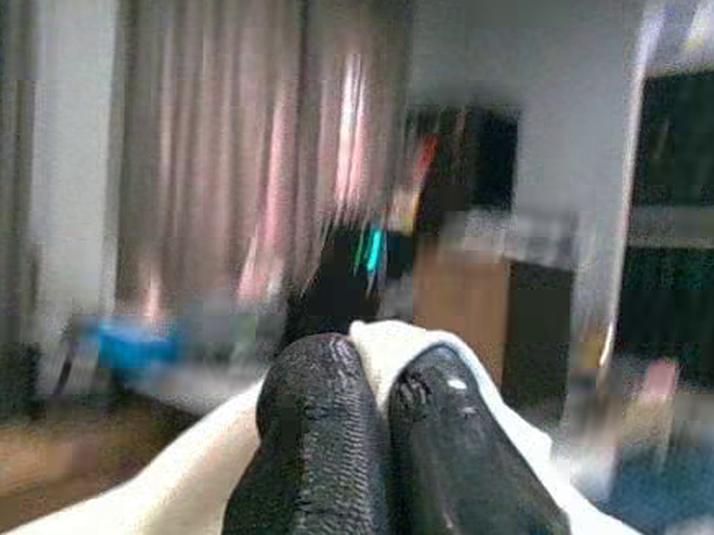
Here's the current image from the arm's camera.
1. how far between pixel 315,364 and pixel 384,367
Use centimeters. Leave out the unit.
0.9
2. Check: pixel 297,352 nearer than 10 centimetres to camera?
Yep
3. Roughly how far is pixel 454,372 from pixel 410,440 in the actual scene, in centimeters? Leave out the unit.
1.3
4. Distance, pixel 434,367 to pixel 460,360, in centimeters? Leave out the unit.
0.6
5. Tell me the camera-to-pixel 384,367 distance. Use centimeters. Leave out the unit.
8.5
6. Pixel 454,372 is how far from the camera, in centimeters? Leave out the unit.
8.0
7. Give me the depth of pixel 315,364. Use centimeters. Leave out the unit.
8.2
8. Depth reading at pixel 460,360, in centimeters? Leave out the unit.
8.6
